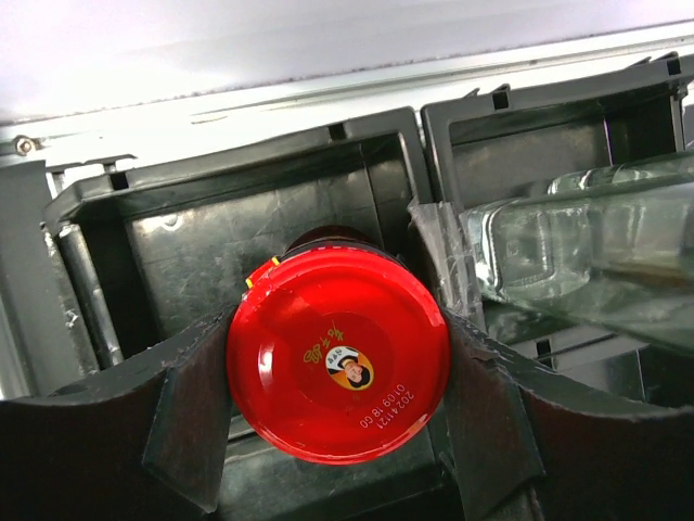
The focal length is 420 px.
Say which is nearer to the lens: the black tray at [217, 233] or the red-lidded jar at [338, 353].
The red-lidded jar
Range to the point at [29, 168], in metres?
0.251 m
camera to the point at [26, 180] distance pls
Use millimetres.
250 mm
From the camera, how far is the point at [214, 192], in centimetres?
22.3 cm
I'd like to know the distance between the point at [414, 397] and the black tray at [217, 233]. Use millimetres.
164 mm
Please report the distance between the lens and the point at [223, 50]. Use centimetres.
22.7 cm
